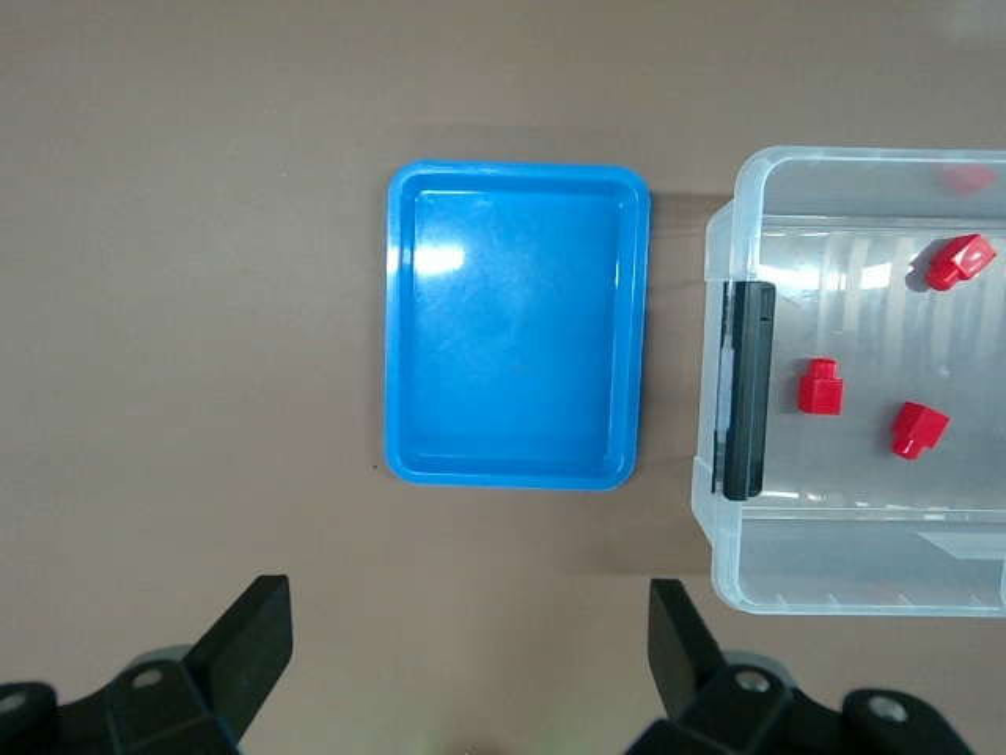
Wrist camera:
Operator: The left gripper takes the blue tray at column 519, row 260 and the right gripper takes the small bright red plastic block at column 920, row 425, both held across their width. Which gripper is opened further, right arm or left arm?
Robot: Left arm.
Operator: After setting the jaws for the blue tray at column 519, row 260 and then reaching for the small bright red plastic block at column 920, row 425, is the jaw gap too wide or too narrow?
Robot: Too wide.
